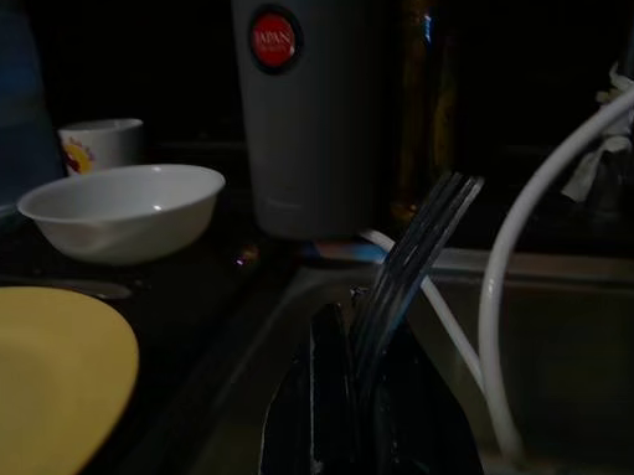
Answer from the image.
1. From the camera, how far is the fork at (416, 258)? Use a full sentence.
Seen from the camera, the fork at (416, 258) lies at a depth of 0.079 m.
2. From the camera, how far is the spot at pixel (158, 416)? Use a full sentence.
Seen from the camera, the spot at pixel (158, 416) lies at a depth of 0.240 m.
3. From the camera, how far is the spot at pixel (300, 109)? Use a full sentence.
Seen from the camera, the spot at pixel (300, 109) lies at a depth of 0.377 m.
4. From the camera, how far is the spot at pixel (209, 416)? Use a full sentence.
Seen from the camera, the spot at pixel (209, 416) lies at a depth of 0.274 m.
